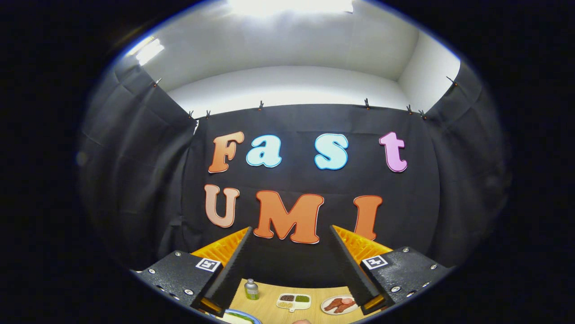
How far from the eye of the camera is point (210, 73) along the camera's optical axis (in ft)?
7.486

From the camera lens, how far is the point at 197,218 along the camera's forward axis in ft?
2.866

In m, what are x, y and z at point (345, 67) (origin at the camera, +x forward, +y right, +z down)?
(2.089, 1.040, -2.237)

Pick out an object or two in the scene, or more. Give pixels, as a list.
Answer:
- white plate (339, 304)
- white divided dish (294, 301)
- blue-rimmed plate (240, 316)
- small grey-capped bottle (251, 289)
- wooden table (269, 303)

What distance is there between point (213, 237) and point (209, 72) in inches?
142.02

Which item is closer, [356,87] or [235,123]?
[235,123]

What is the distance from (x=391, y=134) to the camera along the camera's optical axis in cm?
69.3

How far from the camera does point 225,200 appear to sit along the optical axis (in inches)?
32.17

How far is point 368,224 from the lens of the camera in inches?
22.36

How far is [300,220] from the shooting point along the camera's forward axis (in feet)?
2.138

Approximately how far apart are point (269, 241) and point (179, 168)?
0.950 m

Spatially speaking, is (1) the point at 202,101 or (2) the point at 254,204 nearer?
(2) the point at 254,204

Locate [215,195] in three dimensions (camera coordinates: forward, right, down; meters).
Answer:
(0.844, -0.489, 0.207)

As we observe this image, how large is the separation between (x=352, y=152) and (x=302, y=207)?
0.402 meters

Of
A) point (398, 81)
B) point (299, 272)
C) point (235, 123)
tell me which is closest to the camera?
point (299, 272)

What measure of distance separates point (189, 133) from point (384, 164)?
1465 millimetres

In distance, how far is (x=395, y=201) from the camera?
22.70 inches

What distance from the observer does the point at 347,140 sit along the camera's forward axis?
0.732 m
